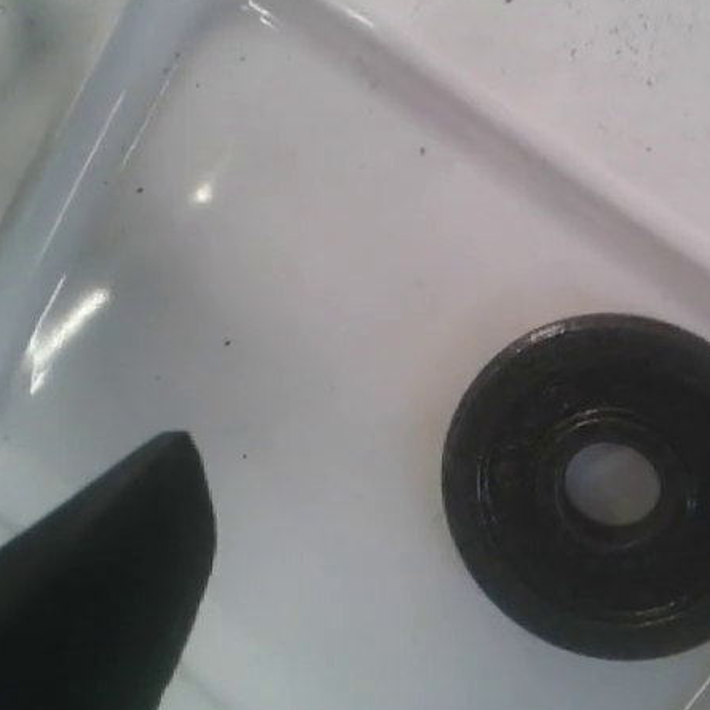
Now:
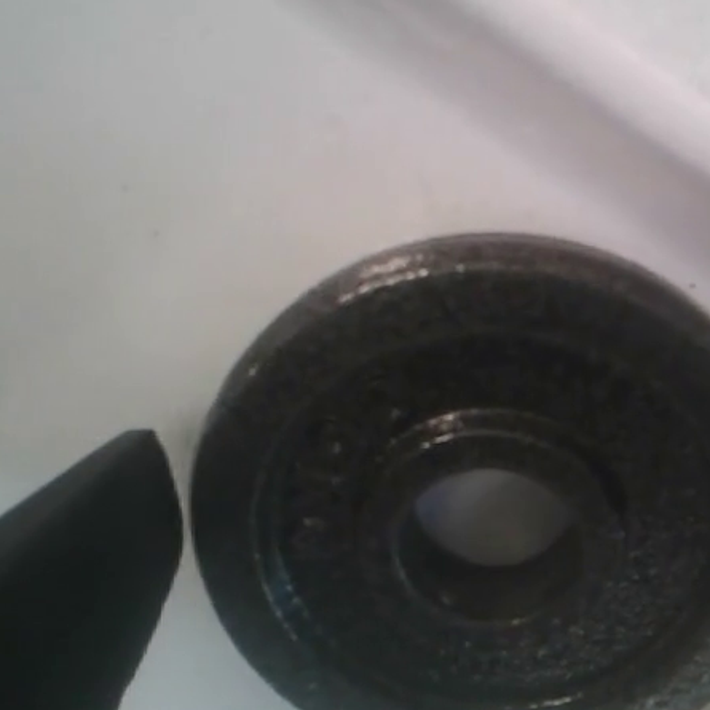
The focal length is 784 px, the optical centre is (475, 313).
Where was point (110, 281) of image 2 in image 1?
[407, 359]
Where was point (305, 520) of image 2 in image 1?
[500, 484]
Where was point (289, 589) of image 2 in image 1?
[488, 524]
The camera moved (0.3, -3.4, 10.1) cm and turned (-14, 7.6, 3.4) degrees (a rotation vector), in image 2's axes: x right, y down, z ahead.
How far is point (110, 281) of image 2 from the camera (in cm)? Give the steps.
Same point in image 1: (407, 359)
Lens distortion: small
Without the rotation = (407, 359) rotated by (14, -7.6, -3.4) degrees = (295, 172)
Parallax in x = 295 − 110 = 185 px
Pixels from centre = 295 − 475 = -180 px
Depth = (focal length × move right − pixels from centre × move ahead) / parallax = (784 × 0.3 − (-180) × 10.1) / 185 = (235.2 − (-1818)) / 185 = 2053.2 / 185 = 11.1 cm
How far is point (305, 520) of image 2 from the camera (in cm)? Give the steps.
Same point in image 1: (500, 484)
Lens distortion: small
Without the rotation = (500, 484) rotated by (14, -7.6, -3.4) degrees = (400, 291)
Parallax in y = 291 − 520 = -229 px
Pixels from centre = 291 − 313 = -22 px
Depth = (focal length × move down − pixels from centre × move ahead) / parallax = (784 × (-3.4) − (-22) × 10.1) / (-229) = (-2665.6 − (-222.2)) / (-229) = -2443.4 / (-229) = 10.7 cm
